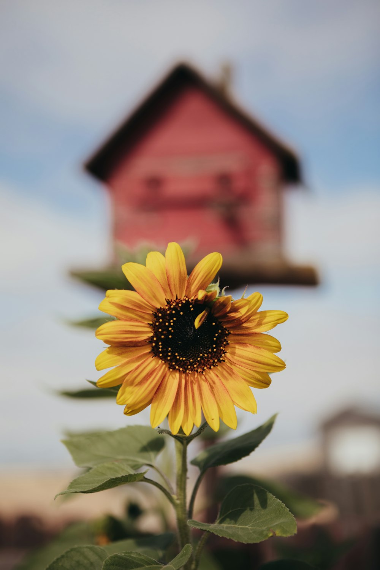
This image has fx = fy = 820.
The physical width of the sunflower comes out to 13.8 centimetres.
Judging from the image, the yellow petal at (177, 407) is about 4.5 centimetres long.
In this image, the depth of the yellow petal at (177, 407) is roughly 61.3 centimetres.
